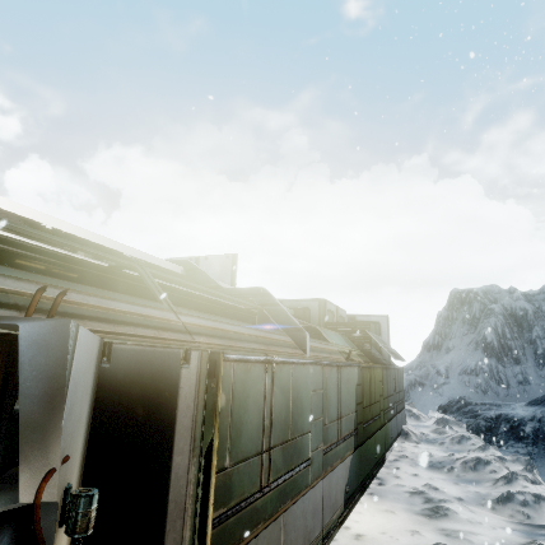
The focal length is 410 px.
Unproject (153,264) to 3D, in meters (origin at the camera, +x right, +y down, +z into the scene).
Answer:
(-2.21, -0.17, 7.60)

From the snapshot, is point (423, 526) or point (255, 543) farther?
point (423, 526)

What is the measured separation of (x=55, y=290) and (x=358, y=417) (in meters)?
8.35

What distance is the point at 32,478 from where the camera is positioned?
61.7 inches

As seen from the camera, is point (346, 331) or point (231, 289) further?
point (346, 331)

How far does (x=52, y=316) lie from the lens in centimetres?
268

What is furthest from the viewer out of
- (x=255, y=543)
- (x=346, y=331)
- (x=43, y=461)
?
(x=346, y=331)

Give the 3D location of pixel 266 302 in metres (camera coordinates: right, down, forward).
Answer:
(-0.11, 0.56, 7.97)

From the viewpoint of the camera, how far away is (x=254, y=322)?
15.9 m

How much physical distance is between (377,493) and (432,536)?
8.13 ft

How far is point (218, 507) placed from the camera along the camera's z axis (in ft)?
12.8

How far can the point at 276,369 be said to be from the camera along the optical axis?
17.5 feet

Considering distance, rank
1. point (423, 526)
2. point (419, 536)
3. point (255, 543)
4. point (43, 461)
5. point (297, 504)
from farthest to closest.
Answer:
1. point (423, 526)
2. point (419, 536)
3. point (297, 504)
4. point (255, 543)
5. point (43, 461)

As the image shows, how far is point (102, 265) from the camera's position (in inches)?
186

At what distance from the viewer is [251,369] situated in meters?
4.65

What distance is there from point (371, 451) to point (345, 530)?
11.6ft

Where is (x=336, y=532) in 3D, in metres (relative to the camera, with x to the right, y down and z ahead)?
(1.13, 4.52, 7.55)

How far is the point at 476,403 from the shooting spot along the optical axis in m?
28.0

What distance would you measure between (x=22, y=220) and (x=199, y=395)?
3.25 metres

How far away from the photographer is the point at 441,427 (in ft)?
68.8

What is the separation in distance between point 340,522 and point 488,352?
97.2ft

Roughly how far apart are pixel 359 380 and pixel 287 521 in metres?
5.22
